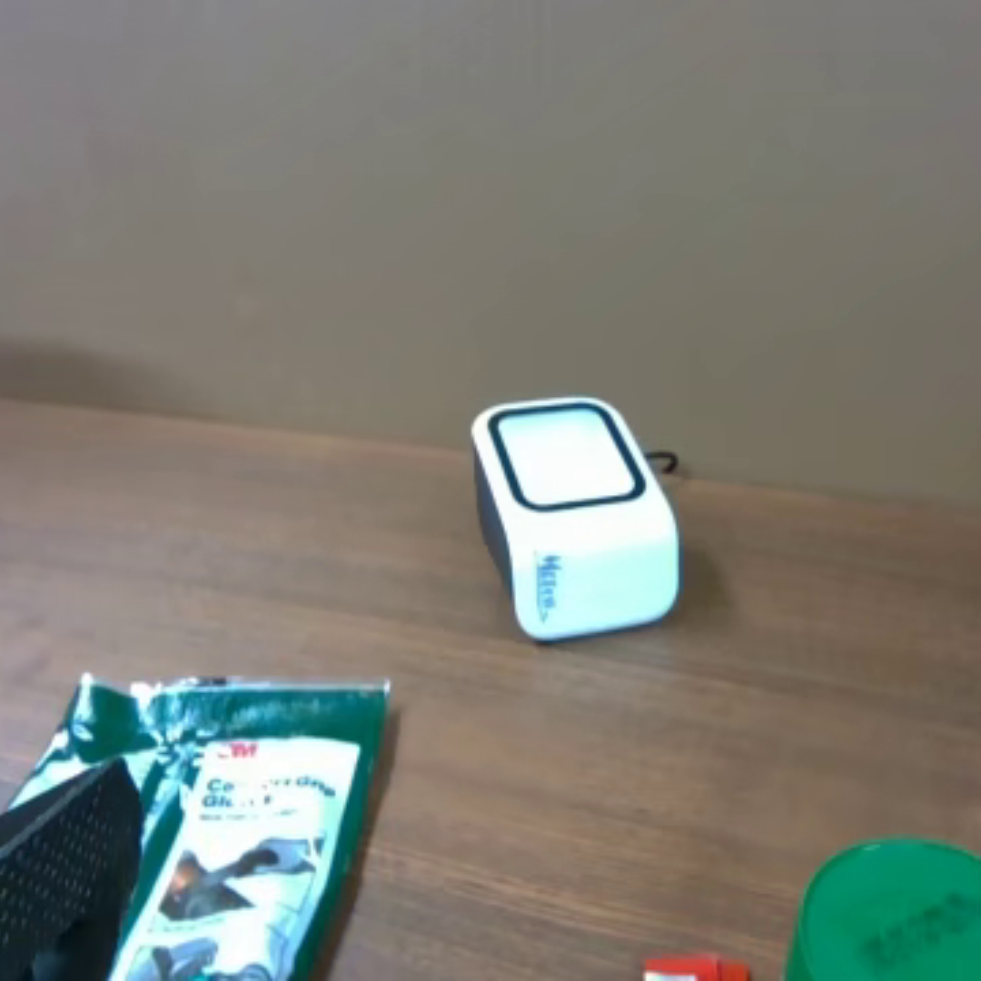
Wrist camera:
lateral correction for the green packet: Left
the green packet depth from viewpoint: 354mm
